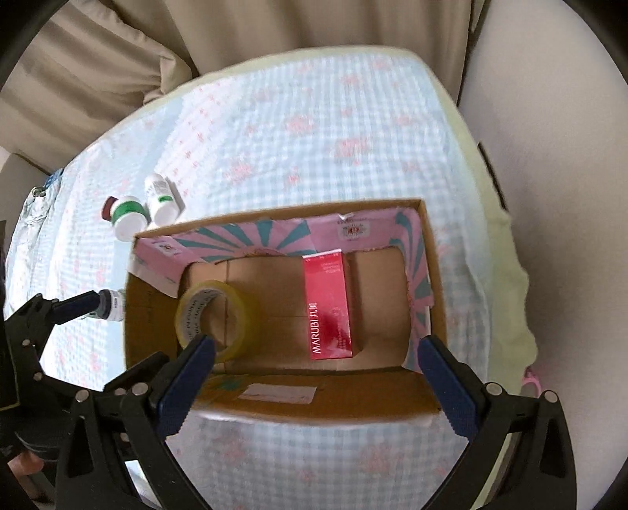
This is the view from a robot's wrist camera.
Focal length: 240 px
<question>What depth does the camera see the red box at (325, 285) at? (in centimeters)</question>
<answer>24.4</answer>
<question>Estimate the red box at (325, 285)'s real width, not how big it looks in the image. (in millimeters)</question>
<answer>41</answer>
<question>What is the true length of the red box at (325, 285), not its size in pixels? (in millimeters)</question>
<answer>110</answer>
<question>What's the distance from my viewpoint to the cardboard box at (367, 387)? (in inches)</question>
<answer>8.2</answer>
